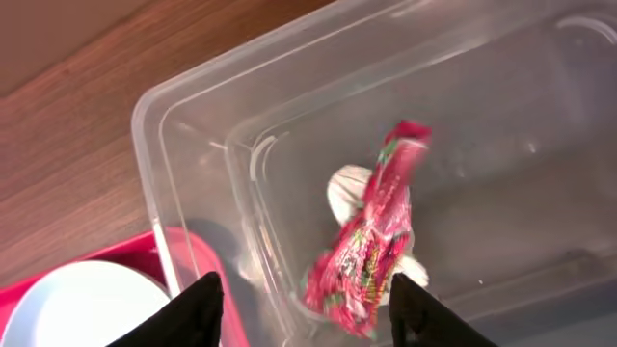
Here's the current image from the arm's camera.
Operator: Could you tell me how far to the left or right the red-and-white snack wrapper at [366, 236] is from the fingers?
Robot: right: 3.4 cm
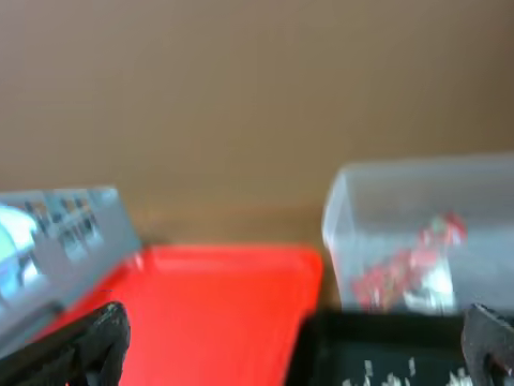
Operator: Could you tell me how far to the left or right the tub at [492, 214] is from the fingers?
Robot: right: 24.3 cm
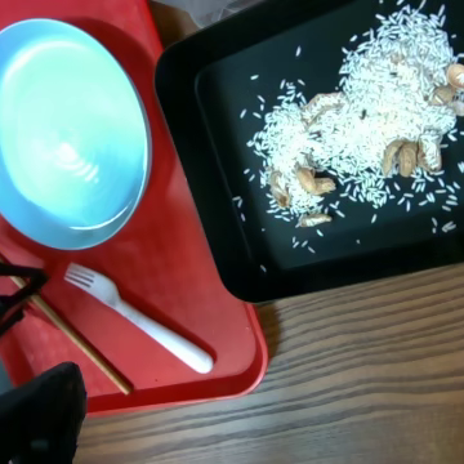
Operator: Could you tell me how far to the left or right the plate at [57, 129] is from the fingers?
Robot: left: 19.7 cm
